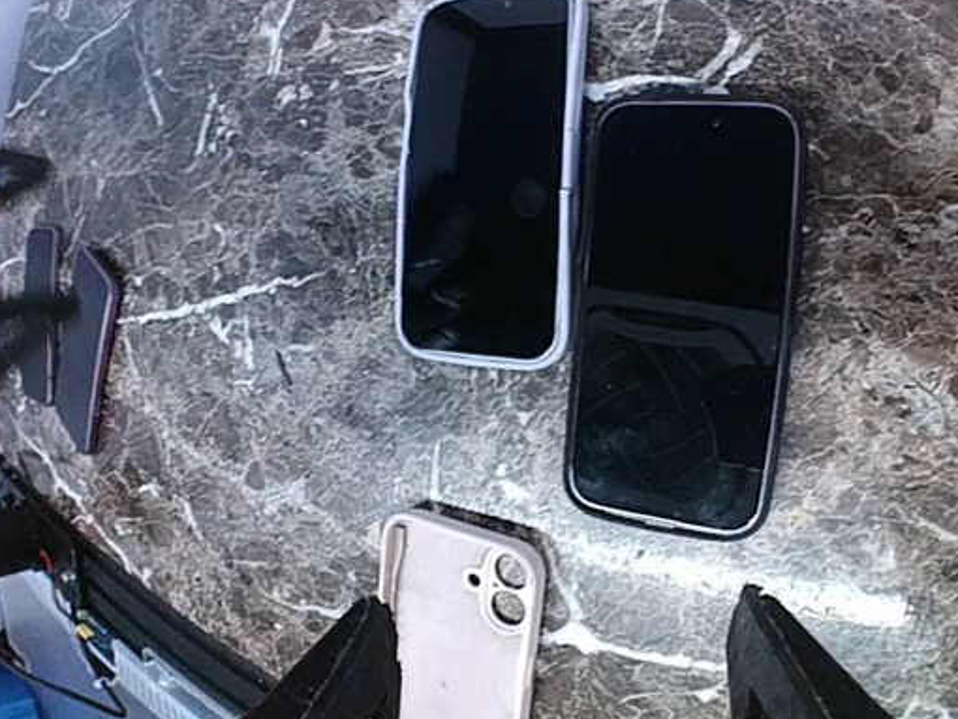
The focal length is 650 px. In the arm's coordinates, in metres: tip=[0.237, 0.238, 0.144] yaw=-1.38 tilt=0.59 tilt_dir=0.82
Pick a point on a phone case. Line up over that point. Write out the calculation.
Phone case: at (464, 659)
Where the gripper would land: (704, 465)
Offset right in the picture ≈ -0.105 m
Offset up in the picture ≈ -0.104 m
Picture right, in the arm's axes = (cos(yaw), sin(yaw)) = (cos(-1.38), sin(-1.38)) = (0.190, -0.982)
Picture up, in the arm's axes = (-sin(yaw), cos(yaw)) = (0.982, 0.190)
Move = offset right × picture right + offset up × picture up = -0.105 × (0.190, -0.982) + (-0.104) × (0.982, 0.190) = (-0.122, 0.083) m
Target = tip + move = (0.237, 0.238) + (-0.122, 0.083) = (0.115, 0.321) m
Distance to move = √((-0.122)² + 0.083²) = 0.148 m
Lined up before the move (within 0.02 m)? 0.148 ≥ 0.02, so no
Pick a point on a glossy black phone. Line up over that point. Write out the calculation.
Glossy black phone: at (85, 346)
Where the gripper would land: (704, 465)
Offset right in the picture ≈ -0.418 m
Offset up in the picture ≈ 0.032 m
Picture right, in the arm's axes = (cos(yaw), sin(yaw)) = (cos(-1.38), sin(-1.38)) = (0.190, -0.982)
Picture up, in the arm's axes = (-sin(yaw), cos(yaw)) = (0.982, 0.190)
Move = offset right × picture right + offset up × picture up = -0.418 × (0.190, -0.982) + 0.032 × (0.982, 0.190) = (-0.048, 0.417) m
Target = tip + move = (0.237, 0.238) + (-0.048, 0.417) = (0.189, 0.655) m
Distance to move = √((-0.048)² + 0.417²) = 0.420 m
Lined up before the move (within 0.02 m)? 0.420 ≥ 0.02, so no
